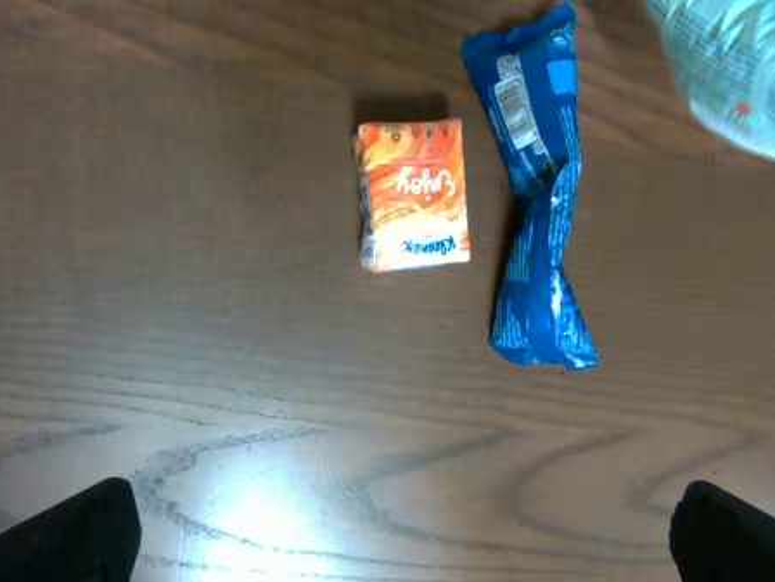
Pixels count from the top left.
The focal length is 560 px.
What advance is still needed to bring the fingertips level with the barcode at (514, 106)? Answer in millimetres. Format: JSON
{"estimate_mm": 240}

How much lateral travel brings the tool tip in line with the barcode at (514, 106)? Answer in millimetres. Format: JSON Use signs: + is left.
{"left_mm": -59}

